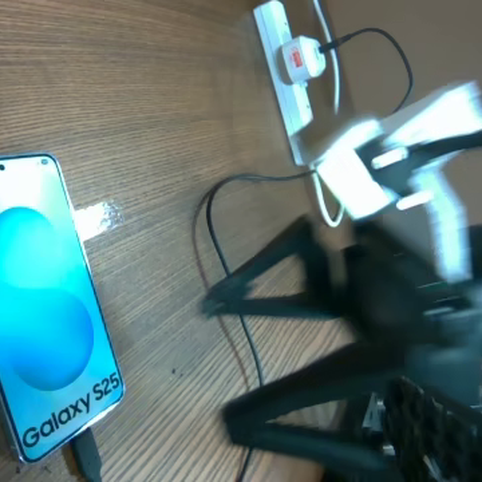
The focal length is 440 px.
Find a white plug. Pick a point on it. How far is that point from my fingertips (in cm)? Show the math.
Where the fingertips would meet: at (186, 396), depth ≈ 9.5 cm
White plug: at (301, 58), depth ≈ 50.6 cm
Forward = object depth - fingertip depth = 50.6 - 9.5 = 41.1 cm
Right of the fingertips ≈ 13.1 cm
Down from the fingertips ≈ -24.9 cm
Straight-line distance = sqrt(forward^2 + right^2 + down^2) = sqrt(41.1^2 + 13.1^2 + (-24.9)^2) = 49.8 cm
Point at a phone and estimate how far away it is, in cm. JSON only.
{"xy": [0, 194], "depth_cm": 21.1}
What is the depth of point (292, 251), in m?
0.25
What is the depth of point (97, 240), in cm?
26.6
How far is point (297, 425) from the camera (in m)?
0.17
